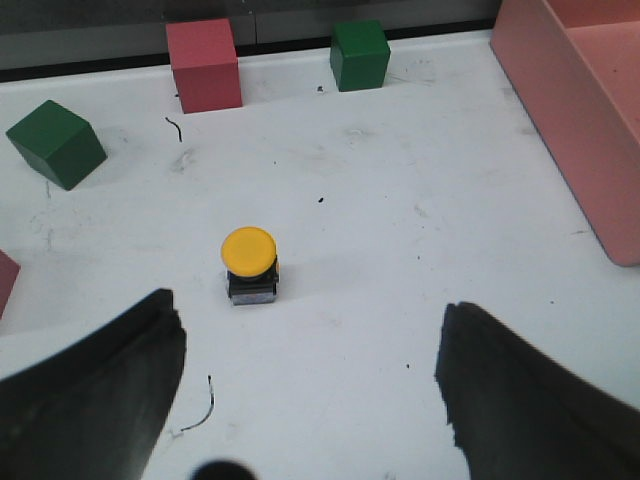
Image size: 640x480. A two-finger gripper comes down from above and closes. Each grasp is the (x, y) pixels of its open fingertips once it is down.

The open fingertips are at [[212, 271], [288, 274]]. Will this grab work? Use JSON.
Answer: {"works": true}

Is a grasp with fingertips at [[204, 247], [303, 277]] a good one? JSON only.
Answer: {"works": true}

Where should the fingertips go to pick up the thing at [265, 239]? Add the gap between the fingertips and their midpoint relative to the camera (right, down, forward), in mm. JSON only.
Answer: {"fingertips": [[211, 272], [290, 260]], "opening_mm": 59, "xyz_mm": [-51, 36, 361]}

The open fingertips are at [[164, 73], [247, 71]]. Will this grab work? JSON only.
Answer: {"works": true}

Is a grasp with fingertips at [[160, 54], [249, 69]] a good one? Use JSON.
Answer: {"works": true}

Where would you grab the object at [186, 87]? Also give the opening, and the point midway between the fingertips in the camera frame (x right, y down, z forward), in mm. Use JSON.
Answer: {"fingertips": [[162, 72], [247, 63]], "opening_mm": 81, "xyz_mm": [-112, -145, 478]}

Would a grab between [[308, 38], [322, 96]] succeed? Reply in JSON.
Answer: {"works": false, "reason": "misses"}

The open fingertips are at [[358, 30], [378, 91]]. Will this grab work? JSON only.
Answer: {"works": true}

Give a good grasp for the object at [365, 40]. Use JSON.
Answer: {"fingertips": [[326, 75], [395, 70]]}

